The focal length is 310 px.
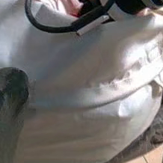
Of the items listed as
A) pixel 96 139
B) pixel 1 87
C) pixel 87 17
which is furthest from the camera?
pixel 96 139

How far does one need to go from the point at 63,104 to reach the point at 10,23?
0.117 m

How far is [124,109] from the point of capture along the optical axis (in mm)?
413

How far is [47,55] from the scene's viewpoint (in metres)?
0.318

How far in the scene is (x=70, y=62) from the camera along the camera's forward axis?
31.9 cm

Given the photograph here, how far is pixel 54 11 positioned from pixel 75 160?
0.932 ft

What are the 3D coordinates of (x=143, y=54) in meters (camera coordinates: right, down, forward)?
(0.072, -0.032, 0.358)

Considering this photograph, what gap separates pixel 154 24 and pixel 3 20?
16.1 centimetres

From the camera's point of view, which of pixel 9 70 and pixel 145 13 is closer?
pixel 9 70

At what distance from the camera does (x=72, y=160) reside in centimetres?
50.0

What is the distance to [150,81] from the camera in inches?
16.30

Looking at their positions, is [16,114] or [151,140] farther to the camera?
[151,140]

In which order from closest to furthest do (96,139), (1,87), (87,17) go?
1. (1,87)
2. (87,17)
3. (96,139)

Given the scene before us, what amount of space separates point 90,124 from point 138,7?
18.6 cm

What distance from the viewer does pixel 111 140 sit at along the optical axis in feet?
1.538

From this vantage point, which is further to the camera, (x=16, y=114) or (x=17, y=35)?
(x=17, y=35)

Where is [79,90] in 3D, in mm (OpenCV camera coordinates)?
(-2, 10, 353)

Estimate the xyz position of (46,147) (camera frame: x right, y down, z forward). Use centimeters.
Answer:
(-5.1, 9.5, 45.6)

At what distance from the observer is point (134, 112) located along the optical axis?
0.430 m

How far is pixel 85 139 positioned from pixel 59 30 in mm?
212

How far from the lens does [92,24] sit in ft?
0.949

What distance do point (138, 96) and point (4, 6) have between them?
0.212 metres

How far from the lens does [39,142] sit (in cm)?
44.2
